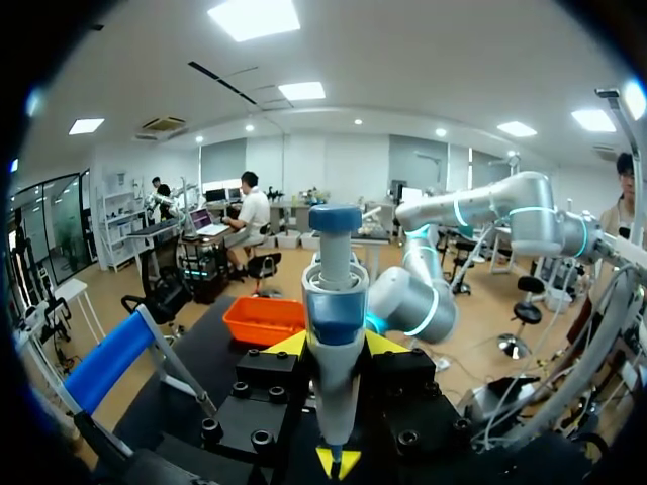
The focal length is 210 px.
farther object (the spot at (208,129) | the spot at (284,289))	The spot at (208,129).
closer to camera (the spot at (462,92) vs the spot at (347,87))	The spot at (462,92).
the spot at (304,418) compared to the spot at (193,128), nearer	The spot at (304,418).
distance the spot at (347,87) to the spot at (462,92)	163 centimeters.
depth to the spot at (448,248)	414 centimeters.
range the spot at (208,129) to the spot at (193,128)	39 centimeters.
